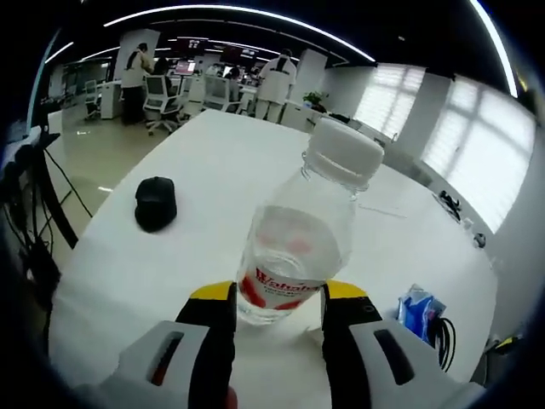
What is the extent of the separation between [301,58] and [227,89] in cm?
421.2

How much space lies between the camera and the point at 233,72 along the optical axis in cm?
205.6

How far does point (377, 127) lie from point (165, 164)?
414.6cm

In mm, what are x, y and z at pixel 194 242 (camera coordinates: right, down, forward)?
(-103, 48, 201)

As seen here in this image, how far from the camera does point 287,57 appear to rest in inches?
75.94

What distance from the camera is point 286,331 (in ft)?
0.490

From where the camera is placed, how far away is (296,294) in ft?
0.295

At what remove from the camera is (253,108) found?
2.449 meters

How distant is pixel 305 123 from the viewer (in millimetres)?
2938

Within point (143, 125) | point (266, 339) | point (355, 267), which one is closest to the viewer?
point (266, 339)

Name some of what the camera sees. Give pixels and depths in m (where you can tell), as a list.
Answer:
- white table (213, 162): 0.364 m
- clear water bottle (298, 247)
- black cable (444, 338)
- blue packet (415, 310): 0.167 m

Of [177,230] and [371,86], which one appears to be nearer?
[177,230]

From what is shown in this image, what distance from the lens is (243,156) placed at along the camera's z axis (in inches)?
16.92

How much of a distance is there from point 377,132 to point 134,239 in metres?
4.165

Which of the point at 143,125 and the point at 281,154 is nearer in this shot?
the point at 281,154

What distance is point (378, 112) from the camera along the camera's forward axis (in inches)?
127.93

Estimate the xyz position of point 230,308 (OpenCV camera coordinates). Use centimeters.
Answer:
(-2.4, 5.2, 7.6)

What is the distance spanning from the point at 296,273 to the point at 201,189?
25.2 centimetres
